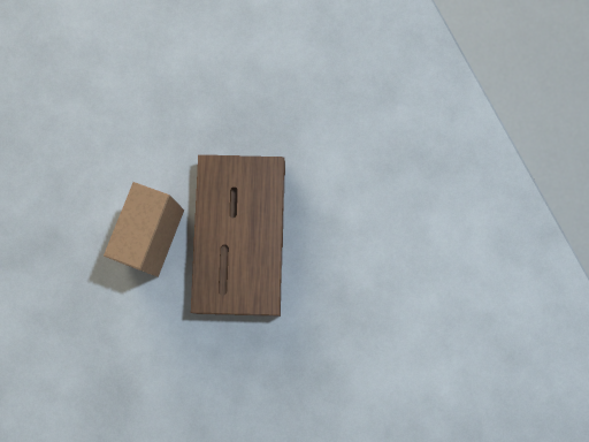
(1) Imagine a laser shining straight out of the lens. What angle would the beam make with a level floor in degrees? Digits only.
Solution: 82
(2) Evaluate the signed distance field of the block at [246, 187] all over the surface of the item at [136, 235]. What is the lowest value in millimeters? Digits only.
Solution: 10
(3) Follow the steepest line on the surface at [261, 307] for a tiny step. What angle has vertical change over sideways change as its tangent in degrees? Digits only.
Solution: 1
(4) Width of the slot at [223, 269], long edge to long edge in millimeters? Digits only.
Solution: 5
